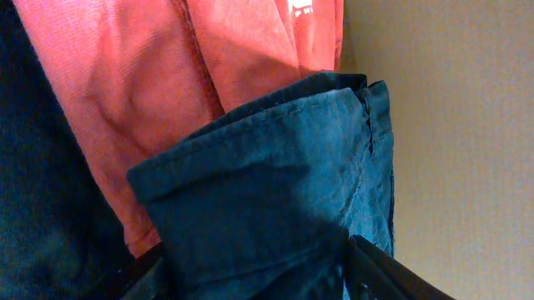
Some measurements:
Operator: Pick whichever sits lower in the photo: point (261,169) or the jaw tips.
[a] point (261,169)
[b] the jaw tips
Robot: [b]
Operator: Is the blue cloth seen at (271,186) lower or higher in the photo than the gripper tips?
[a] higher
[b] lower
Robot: [a]
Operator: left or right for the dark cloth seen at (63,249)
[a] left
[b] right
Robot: [a]
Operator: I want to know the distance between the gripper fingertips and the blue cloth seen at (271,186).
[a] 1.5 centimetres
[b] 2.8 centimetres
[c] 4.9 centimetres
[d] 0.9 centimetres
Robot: [b]
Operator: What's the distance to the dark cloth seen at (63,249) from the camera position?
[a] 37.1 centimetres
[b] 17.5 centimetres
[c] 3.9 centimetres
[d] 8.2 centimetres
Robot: [d]
